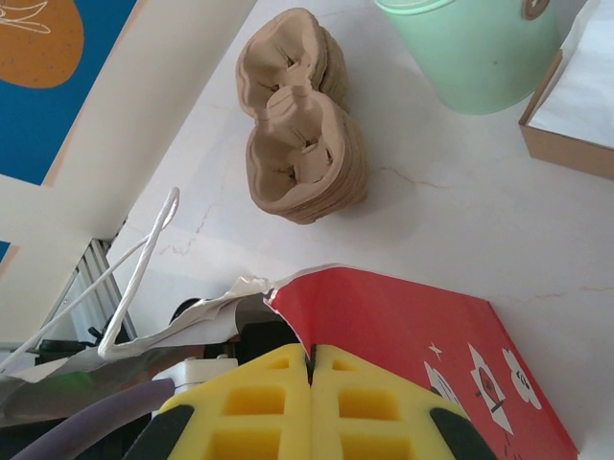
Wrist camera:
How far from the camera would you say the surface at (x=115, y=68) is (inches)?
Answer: 24.6 inches.
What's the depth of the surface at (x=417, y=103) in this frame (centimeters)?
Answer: 38.0 centimeters.
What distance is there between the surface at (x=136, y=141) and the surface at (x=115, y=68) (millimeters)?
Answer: 133 millimeters.
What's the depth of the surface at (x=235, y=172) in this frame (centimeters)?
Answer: 53.2 centimeters.
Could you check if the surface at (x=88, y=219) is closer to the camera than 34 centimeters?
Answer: Nope.
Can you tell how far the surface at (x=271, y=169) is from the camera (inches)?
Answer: 14.6 inches.
